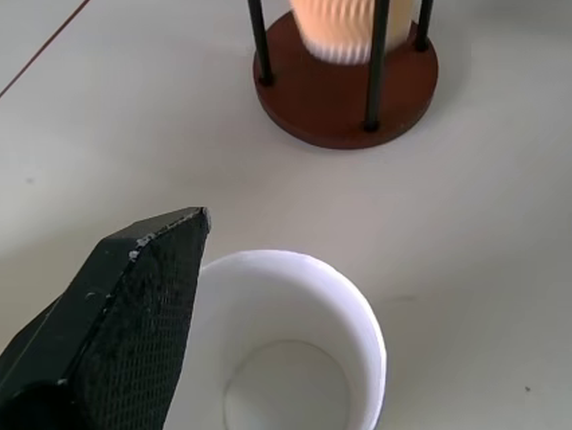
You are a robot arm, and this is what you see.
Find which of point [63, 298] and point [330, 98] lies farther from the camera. Of point [63, 298] and point [330, 98], the more distant from the viewpoint is point [330, 98].
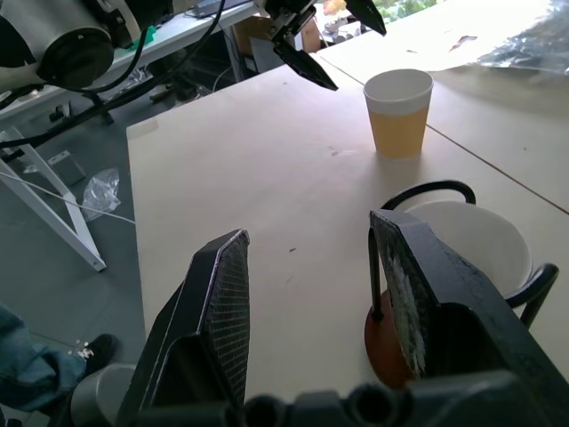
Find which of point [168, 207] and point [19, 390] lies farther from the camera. Of point [168, 207] and point [19, 390], the more distant from the viewpoint is point [19, 390].
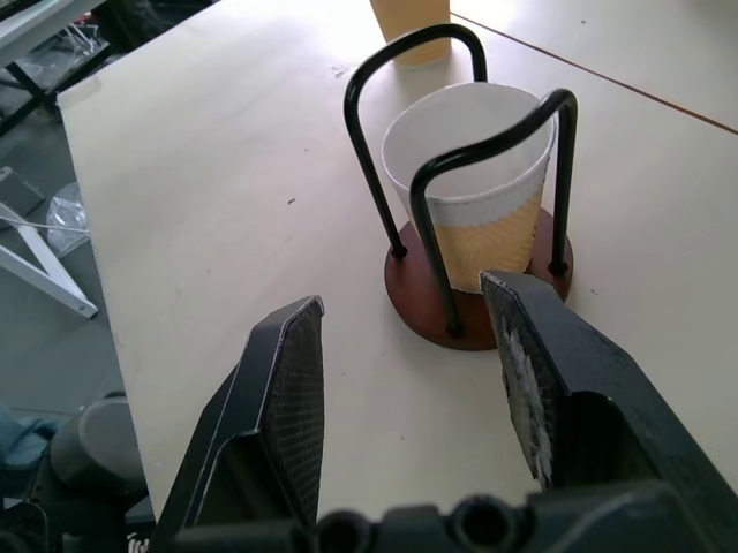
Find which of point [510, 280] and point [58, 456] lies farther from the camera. Of point [510, 280] and point [58, 456], the more distant from the viewpoint is point [58, 456].
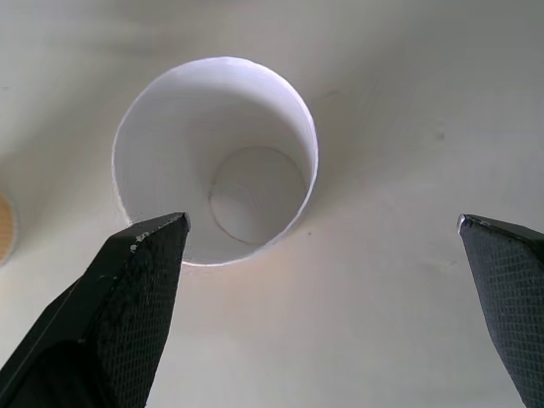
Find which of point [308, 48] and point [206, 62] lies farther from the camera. Of point [308, 48] and point [206, 62], the more distant from the viewpoint is point [308, 48].
